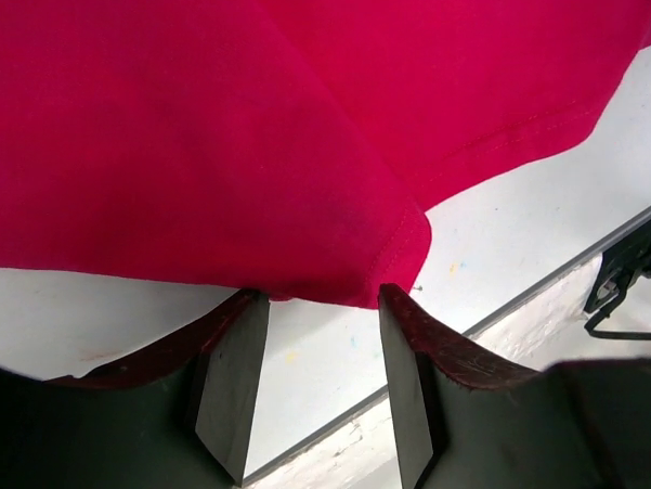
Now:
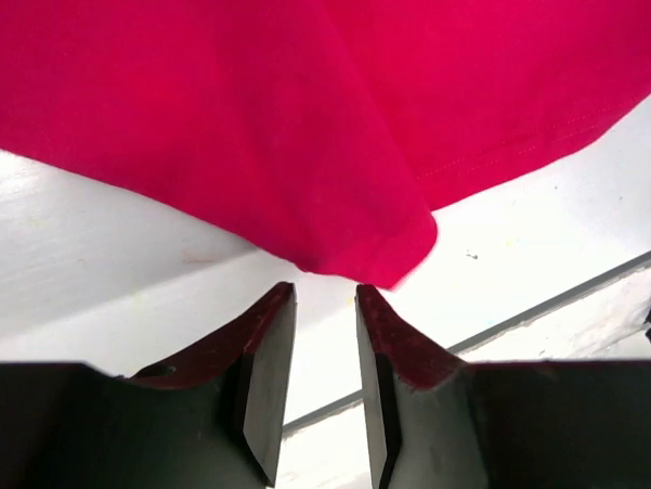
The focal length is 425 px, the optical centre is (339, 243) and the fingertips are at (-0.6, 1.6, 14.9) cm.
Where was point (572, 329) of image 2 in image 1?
[518, 332]
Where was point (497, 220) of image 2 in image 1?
[441, 248]
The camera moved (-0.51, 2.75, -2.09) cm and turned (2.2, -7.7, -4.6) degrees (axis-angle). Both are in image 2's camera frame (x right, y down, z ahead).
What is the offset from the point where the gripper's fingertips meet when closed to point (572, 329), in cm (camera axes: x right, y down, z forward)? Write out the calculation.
Match in image 1: (518, 332)
Lens distortion: small
With the camera's turn undone = (518, 332) rotated by (-2.2, 7.7, 4.6) degrees = (583, 374)
Parallax in y = 374 - 329 = 45 px
Pixels from centre = 374 - 243 = 131 px
Depth = (focal length · move down - pixels from centre · move ahead) / parallax = (425 · 2.75 - 131 · (-2.09)) / 45 = (1168.75 - (-273.79)) / 45 = 1442.54 / 45 = 32.1 cm
Right of the camera ≈ 17.8 cm
Down from the camera ≈ 6.5 cm
From the fingertips = (right, down, depth) - fingertips = (17.8, 6.5, 32.1) - (-0.6, 1.6, 14.9) = (18.4, 4.9, 17.2) cm
Between the fingers? no
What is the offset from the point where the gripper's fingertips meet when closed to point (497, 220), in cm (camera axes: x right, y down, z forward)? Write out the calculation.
Match in image 1: (441, 248)
Lens distortion: small
With the camera's turn undone = (441, 248) rotated by (-2.2, 7.7, 4.6) degrees = (503, 276)
Parallax in y = 276 - 220 = 56 px
Pixels from centre = 276 - 243 = 33 px
Depth = (focal length · move down - pixels from centre · move ahead) / parallax = (425 · 2.75 - 33 · (-2.09)) / 56 = (1168.75 - (-68.97)) / 56 = 1237.72 / 56 = 22.1 cm
Right of the camera = (x - centre x) · depth / focal length = (497 - 339) · 22.1 / 425 = 8.2 cm
Down from the camera = (y - centre y) · depth / focal length = (220 - 243) · 22.1 / 425 = -1.2 cm
From the fingertips = (right, down, depth) - fingertips = (8.2, -1.2, 22.1) - (-0.6, 1.6, 14.9) = (8.8, -2.8, 7.2) cm
Between the fingers? no
